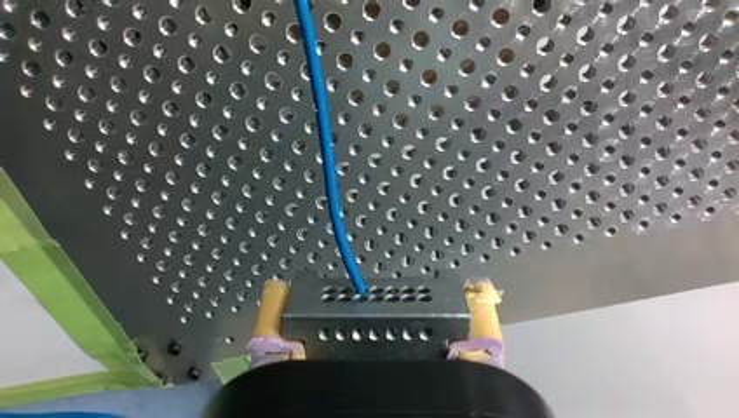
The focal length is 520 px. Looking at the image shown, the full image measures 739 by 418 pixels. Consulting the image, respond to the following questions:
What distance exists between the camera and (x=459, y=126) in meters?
0.30

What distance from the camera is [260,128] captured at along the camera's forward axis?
0.29 m

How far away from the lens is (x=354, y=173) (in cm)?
31.2

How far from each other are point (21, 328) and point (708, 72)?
0.48 m

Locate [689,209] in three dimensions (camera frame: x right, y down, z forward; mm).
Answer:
(198, -9, 328)

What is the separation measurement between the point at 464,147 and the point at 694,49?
0.12 meters

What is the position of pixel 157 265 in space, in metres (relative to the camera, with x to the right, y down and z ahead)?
(-0.144, 0.028, 0.355)

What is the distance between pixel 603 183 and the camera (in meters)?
0.32

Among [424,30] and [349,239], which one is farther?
[349,239]

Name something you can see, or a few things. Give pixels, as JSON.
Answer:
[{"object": "grey connector block", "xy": [375, 302]}, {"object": "blue cable", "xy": [326, 157]}]

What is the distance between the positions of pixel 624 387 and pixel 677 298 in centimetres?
10.2

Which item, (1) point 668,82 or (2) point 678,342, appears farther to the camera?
(2) point 678,342

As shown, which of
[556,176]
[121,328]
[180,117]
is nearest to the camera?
[180,117]

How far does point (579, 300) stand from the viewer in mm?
373

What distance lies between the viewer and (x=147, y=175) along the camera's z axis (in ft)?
1.03

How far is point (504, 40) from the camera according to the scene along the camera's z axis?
26.7 cm

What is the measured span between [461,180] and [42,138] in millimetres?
242

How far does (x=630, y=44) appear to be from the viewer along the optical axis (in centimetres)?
26.8
